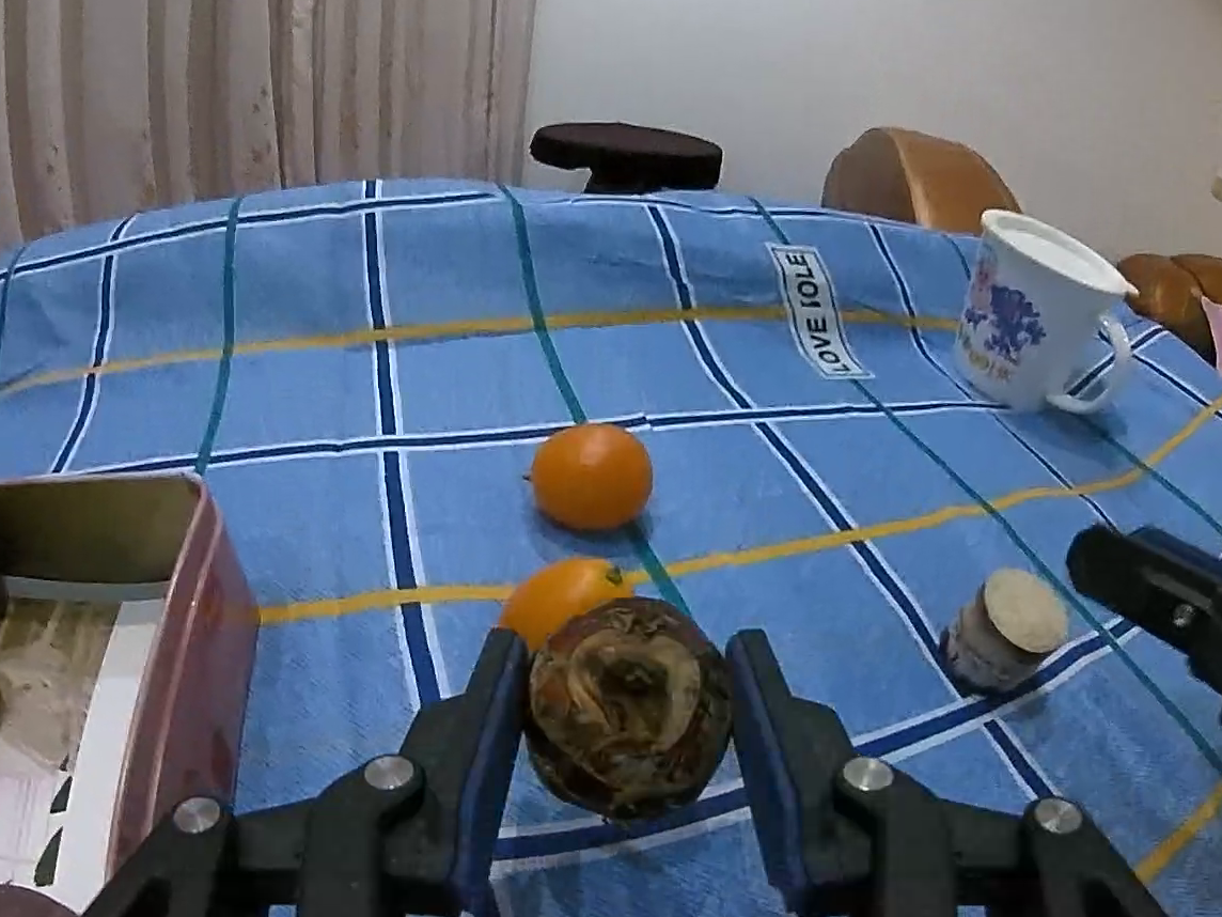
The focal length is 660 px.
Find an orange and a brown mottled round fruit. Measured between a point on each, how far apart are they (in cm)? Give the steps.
Orange: at (593, 478), depth ≈ 20.7 cm
Brown mottled round fruit: at (628, 704), depth ≈ 10.5 cm
Gap across the image ≈ 3.9 cm
Depth gap = 20.7 - 10.5 = 10.2 cm
Distance = sqrt(gap across the image^2 + depth gap^2) = sqrt(3.9^2 + 10.2^2) = 10.9 cm
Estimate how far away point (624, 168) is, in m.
1.849
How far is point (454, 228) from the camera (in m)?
0.310
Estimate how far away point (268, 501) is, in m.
0.208
